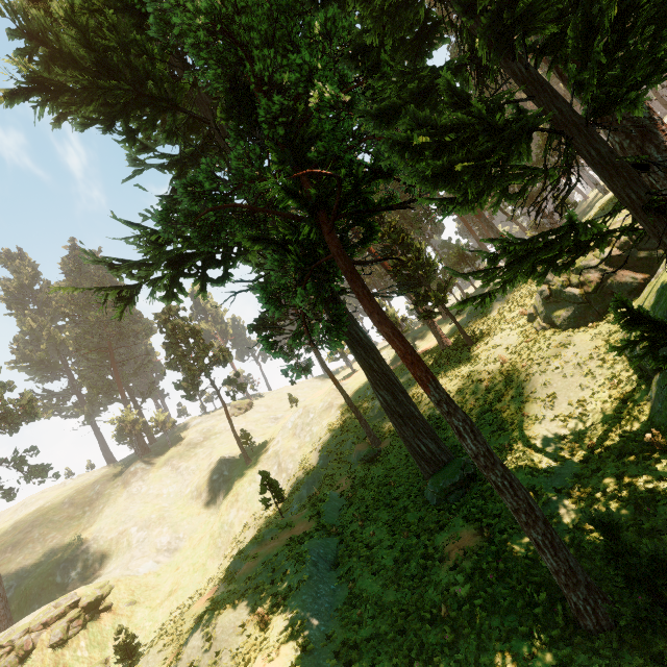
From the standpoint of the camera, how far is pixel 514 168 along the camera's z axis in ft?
25.3

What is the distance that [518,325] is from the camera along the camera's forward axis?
26047 mm

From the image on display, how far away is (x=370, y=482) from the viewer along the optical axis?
22.4 metres

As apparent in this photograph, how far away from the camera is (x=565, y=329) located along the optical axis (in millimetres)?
20500

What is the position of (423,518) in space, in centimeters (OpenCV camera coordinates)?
(444, 911, 1642)

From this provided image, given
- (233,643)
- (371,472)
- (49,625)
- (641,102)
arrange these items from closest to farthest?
(641,102)
(233,643)
(371,472)
(49,625)

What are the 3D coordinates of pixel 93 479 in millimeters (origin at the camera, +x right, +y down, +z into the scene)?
(-45155, 27524, 62688)

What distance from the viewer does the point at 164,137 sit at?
2209cm

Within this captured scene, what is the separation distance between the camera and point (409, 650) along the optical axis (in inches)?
438

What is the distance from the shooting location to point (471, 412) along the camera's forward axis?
2209 cm

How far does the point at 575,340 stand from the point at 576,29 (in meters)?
17.4

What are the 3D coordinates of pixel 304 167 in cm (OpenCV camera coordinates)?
(-113, -658, 1320)

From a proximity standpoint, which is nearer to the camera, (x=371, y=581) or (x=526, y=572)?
(x=526, y=572)

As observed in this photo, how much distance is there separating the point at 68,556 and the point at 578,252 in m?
57.2

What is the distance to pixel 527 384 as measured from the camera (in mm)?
19609

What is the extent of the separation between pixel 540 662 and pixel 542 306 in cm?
1871

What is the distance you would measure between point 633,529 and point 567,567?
3.17 meters

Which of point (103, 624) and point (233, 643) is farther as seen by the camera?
point (103, 624)

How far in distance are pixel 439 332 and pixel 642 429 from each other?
2148 cm

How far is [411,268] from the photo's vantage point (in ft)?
96.2

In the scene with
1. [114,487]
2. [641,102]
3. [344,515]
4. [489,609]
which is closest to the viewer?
[641,102]

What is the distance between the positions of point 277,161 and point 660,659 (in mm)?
17078

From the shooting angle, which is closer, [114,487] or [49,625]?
[49,625]
